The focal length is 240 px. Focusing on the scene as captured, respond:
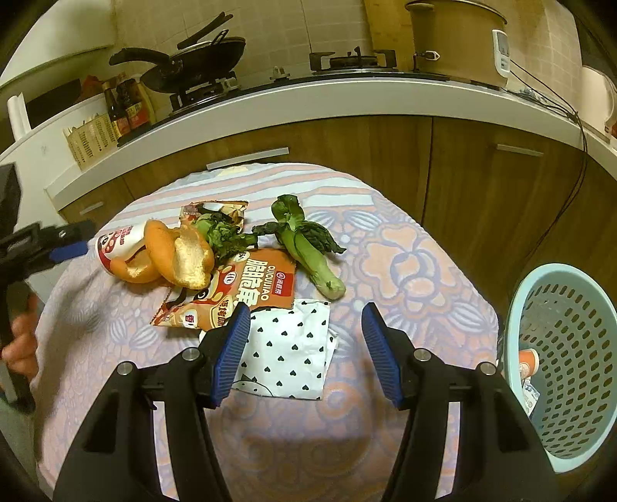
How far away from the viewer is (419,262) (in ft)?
0.567

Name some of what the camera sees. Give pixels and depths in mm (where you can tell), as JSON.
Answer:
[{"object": "dotted wrapper", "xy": [288, 347], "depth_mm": 123}, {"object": "basket", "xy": [560, 367]}]

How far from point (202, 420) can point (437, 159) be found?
0.418 metres

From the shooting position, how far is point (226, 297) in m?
0.150

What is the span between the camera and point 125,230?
0.197 metres

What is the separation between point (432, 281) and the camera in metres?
0.159

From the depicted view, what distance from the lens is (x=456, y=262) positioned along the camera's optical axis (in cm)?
49.0

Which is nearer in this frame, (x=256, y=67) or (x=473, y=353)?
(x=473, y=353)

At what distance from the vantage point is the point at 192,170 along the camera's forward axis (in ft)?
1.200

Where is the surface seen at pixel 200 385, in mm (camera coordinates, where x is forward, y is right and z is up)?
(61, -34, -43)

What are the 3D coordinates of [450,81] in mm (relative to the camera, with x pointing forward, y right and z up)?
(287, 257, 307)

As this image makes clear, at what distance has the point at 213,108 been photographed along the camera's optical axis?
279 mm

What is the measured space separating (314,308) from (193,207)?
18.5 cm

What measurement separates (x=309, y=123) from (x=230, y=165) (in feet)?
0.476

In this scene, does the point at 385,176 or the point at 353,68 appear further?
the point at 353,68

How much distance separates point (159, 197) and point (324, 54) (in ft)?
1.662

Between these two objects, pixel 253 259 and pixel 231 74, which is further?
pixel 231 74

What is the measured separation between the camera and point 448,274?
0.527 feet
